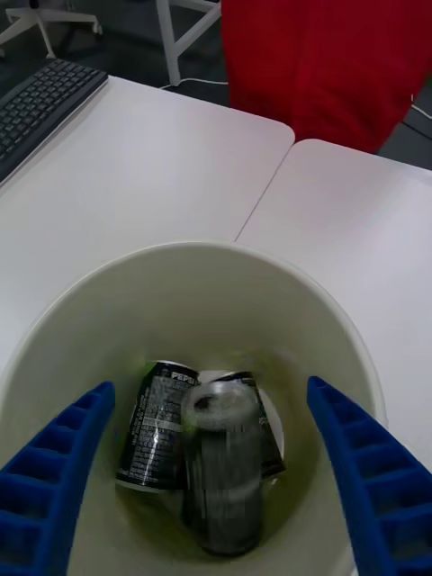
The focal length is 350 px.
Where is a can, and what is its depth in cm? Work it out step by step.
Pixel: (152, 453)
Opposite edges: (148, 490), (166, 361)
Size in pixels = √((166 − 148)² + (490 − 361)²) = 130 px
Real size ≈ 10.3 cm
Distance from the camera = focal length × real size / size in pixels = 350 × 10.3 / 130 = 27.7 cm
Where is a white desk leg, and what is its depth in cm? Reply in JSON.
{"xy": [164, 13], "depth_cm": 175.7}
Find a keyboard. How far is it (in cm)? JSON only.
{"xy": [31, 112], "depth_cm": 66.3}
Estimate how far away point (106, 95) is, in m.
0.706
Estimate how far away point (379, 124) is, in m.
0.628
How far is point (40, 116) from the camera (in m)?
0.656
